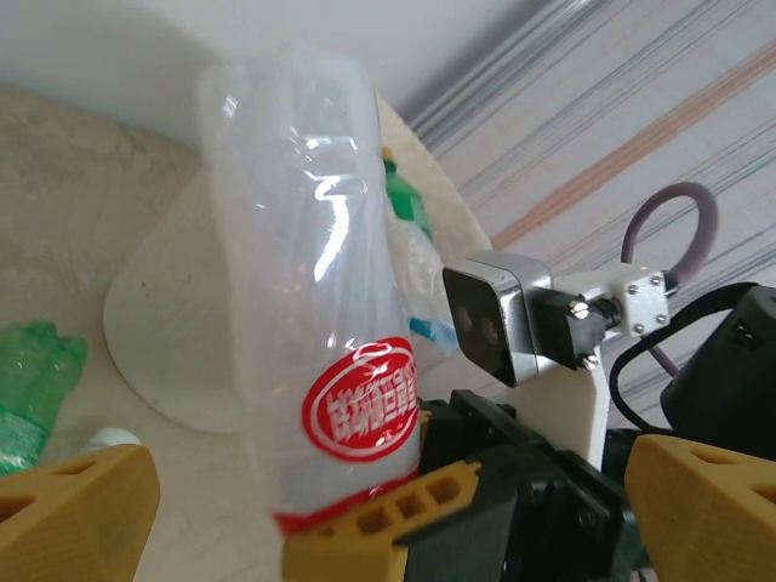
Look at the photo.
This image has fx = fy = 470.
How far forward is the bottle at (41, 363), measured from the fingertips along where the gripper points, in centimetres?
19.4 centimetres more.

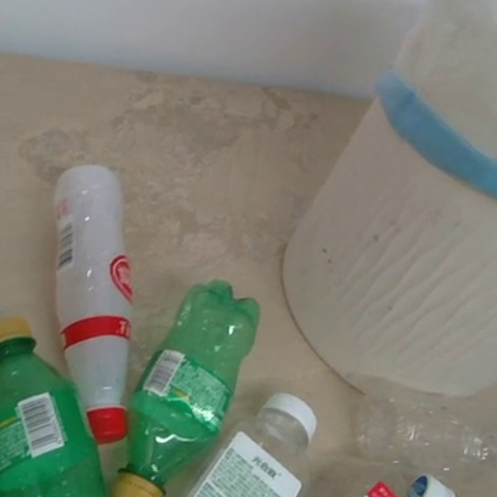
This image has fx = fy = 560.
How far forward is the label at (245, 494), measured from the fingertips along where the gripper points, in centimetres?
15.5 centimetres more.

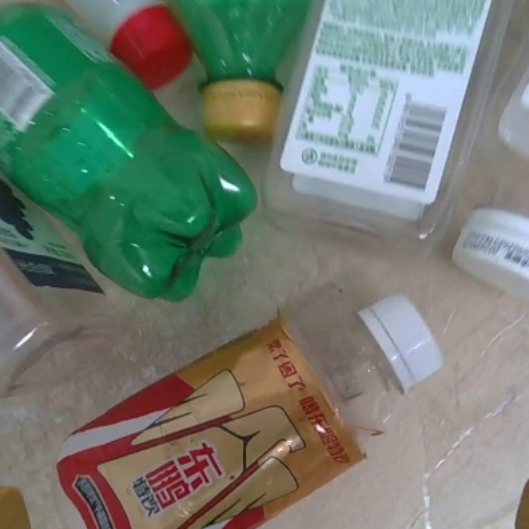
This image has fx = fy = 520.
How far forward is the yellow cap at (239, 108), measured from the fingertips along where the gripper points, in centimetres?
13.1 centimetres more.

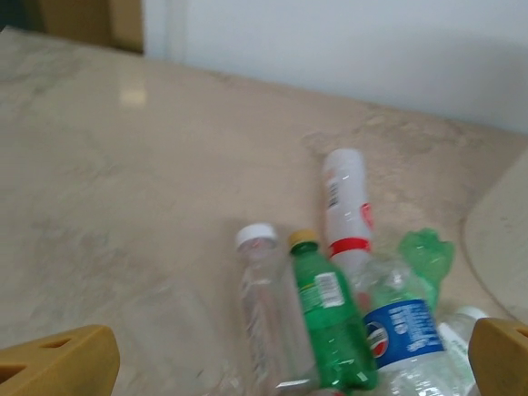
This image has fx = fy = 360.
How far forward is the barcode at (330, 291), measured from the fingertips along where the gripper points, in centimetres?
18.2 centimetres more.

